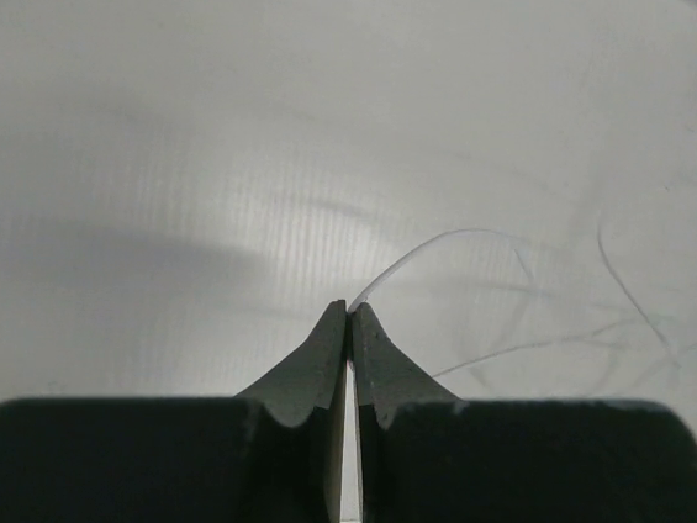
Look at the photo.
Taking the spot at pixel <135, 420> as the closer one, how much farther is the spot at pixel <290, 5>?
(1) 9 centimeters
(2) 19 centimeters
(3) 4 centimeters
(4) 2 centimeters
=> (2) 19 centimeters
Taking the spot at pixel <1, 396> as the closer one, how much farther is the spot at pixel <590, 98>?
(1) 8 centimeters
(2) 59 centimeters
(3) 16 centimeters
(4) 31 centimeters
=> (1) 8 centimeters
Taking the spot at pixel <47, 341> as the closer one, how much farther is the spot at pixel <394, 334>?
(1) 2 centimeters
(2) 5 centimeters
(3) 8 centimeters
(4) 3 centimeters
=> (2) 5 centimeters
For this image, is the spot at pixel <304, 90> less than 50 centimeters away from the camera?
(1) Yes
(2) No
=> (1) Yes
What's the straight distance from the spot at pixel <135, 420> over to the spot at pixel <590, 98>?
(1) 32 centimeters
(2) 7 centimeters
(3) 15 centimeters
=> (1) 32 centimeters
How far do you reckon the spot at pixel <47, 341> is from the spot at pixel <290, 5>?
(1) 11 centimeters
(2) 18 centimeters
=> (2) 18 centimeters
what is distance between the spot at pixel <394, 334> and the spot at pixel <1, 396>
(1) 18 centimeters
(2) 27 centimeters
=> (1) 18 centimeters
